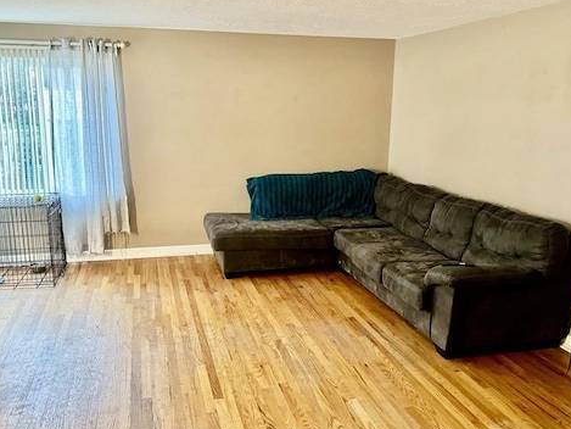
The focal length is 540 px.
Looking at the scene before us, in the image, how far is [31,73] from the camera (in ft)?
15.3

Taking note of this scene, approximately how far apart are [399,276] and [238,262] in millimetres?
1599

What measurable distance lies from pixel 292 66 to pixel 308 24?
35.8 inches

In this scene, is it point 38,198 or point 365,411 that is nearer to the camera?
point 365,411

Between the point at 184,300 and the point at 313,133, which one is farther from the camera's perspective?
the point at 313,133

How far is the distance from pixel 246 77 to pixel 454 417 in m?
3.60

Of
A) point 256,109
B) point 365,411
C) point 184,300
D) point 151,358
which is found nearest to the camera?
point 365,411

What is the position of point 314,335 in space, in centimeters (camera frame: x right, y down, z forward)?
(19, 81, 361)

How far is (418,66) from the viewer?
200 inches

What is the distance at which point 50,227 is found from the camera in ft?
15.8

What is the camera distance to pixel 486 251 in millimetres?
3655

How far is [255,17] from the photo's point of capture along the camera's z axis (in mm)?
4029

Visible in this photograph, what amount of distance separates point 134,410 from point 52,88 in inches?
123

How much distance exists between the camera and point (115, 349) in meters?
3.36

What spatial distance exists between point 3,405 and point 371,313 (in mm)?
2422

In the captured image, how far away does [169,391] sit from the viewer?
2.87 metres

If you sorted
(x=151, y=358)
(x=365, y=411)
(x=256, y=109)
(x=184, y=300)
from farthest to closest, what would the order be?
(x=256, y=109) → (x=184, y=300) → (x=151, y=358) → (x=365, y=411)

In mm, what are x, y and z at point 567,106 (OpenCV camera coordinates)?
(1727, -658, 3328)

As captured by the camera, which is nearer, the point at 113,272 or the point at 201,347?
the point at 201,347

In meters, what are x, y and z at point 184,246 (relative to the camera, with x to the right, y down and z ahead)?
(-1.00, 0.32, 5.36)

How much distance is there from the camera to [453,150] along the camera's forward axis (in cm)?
453

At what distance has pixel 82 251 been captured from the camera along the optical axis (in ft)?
16.7

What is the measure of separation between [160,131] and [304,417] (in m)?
3.25
